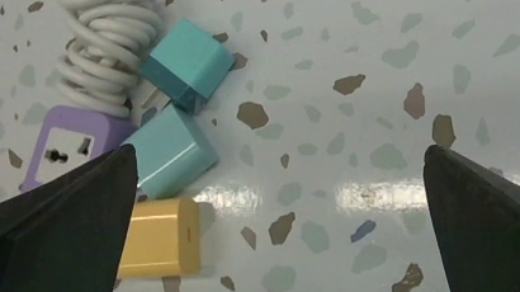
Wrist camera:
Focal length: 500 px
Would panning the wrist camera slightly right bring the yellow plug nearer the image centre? no
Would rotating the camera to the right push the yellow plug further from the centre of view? yes
